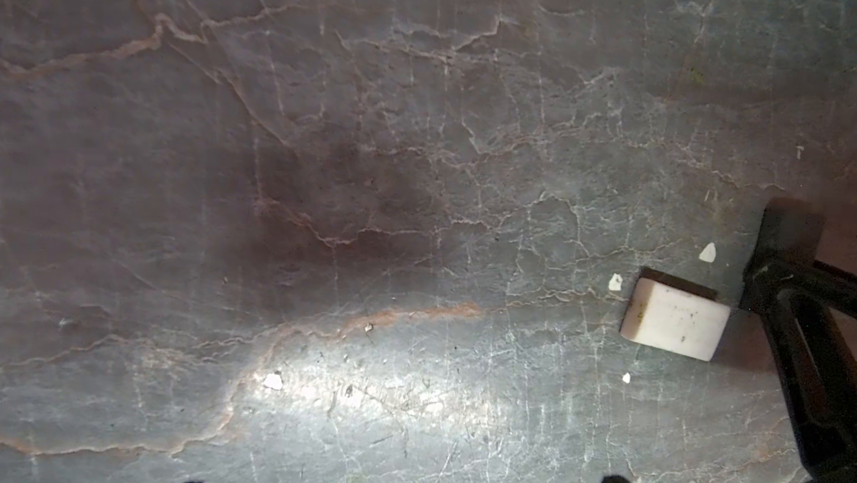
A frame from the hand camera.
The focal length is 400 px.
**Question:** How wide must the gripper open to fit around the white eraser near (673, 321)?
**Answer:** 2.4 cm

